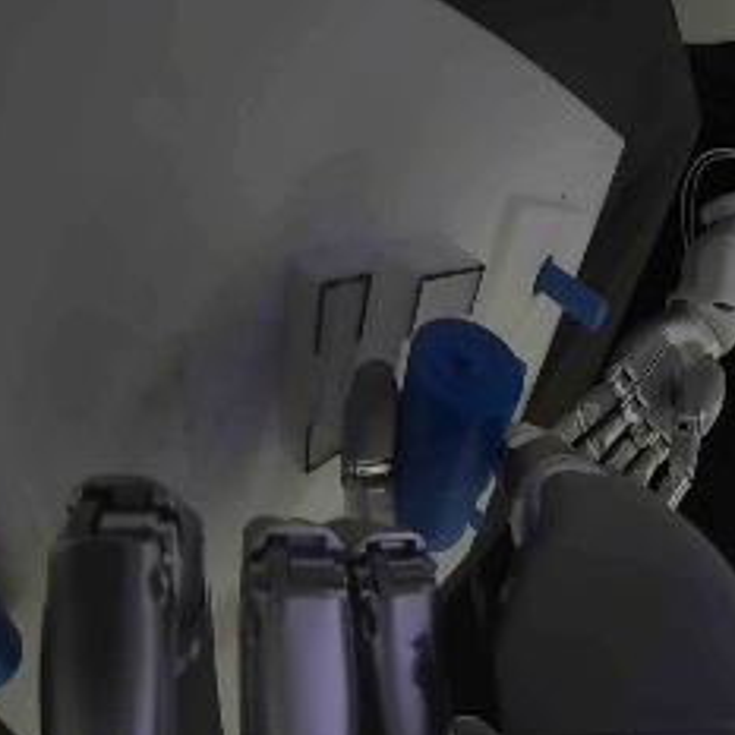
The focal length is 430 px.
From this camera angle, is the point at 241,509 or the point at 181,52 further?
the point at 241,509

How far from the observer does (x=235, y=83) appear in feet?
0.267

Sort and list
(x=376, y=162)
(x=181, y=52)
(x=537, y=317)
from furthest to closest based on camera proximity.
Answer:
(x=537, y=317) → (x=376, y=162) → (x=181, y=52)

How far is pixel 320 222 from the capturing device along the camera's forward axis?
115 mm

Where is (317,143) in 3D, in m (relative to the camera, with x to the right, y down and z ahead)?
(-0.013, -0.044, 0.102)

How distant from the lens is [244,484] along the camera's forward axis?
0.134 m

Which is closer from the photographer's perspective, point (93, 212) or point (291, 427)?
point (93, 212)

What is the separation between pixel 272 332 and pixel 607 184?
0.922 ft

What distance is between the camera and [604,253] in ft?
1.227

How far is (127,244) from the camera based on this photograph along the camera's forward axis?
79 millimetres

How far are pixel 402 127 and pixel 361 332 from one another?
50 mm

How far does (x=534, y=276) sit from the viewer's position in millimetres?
249

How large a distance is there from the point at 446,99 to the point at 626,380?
25.1cm

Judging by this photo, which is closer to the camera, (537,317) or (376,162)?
(376,162)

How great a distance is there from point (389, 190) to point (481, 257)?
7.3cm

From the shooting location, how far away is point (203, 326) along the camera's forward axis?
3.96 inches

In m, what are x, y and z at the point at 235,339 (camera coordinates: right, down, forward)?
(-0.034, -0.006, 0.109)

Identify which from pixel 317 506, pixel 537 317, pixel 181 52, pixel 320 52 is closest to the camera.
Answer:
pixel 181 52

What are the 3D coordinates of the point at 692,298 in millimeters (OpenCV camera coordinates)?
(272, -61, 298)

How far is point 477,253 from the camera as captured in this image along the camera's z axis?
18.5cm

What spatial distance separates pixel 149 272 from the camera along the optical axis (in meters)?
0.085

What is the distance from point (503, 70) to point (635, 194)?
319mm
